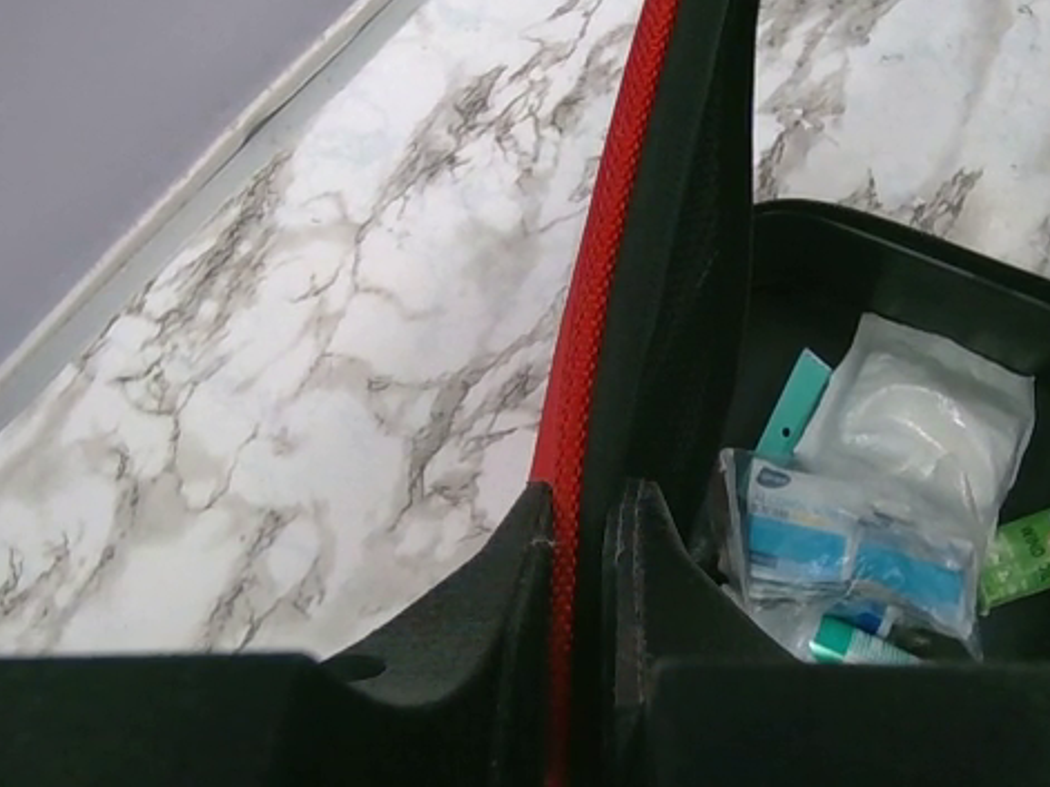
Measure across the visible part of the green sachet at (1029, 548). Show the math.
Actual span ≈ 3.1 cm
Opposite edges: (1021, 520), (1043, 590)
Apparent span = √((1043 - 1021)² + (590 - 520)²) = 73 px
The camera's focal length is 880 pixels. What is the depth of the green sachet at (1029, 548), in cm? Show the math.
Depth = focal length · actual span / apparent span = 880 · 3.1 / 73 = 37.4 cm
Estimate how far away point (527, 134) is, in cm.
50.4
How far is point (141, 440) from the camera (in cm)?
48.6
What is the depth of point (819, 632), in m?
0.37
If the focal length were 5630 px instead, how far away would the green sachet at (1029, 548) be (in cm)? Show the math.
Depth = focal length · actual span / apparent span = 5630 · 3.1 / 73 = 239.1 cm
